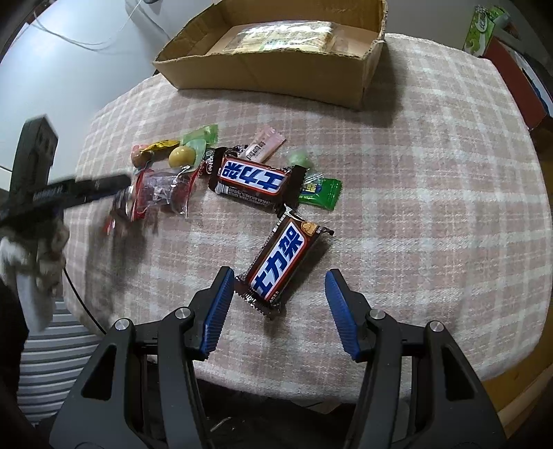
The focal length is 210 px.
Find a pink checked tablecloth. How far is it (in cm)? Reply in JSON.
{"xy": [432, 173], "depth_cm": 13.8}
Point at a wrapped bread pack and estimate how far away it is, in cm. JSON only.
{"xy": [287, 36], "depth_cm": 15.7}
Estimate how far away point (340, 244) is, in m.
0.147
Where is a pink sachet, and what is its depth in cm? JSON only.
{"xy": [263, 147], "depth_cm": 17.7}
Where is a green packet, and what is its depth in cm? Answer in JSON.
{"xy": [320, 193], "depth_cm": 15.4}
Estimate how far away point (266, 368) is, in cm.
13.9
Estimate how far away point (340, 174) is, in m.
0.159
